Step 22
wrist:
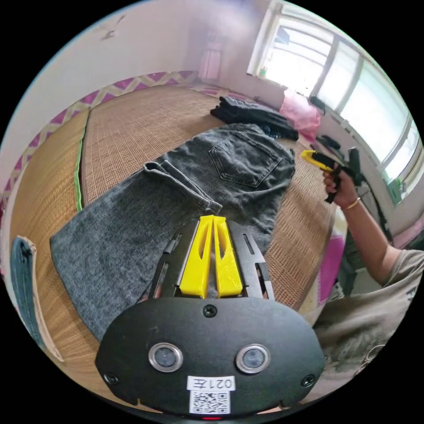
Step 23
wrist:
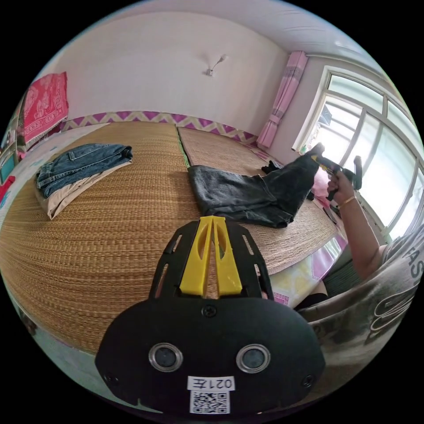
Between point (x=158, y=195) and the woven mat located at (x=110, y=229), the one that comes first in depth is the woven mat located at (x=110, y=229).
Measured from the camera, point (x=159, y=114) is 1865 mm away.
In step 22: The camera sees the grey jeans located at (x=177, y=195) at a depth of 354 mm.
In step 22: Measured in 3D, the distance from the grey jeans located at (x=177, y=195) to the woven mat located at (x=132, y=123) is 604 mm.
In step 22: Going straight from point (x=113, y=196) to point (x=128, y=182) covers 64 mm.
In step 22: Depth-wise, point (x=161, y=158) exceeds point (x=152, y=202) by 72 mm.
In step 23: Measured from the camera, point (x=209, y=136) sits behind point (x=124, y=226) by 1612 mm.
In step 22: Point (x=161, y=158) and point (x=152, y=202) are 189 mm apart.
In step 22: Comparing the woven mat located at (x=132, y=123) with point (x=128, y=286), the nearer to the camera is point (x=128, y=286).
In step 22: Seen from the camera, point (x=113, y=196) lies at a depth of 311 mm.
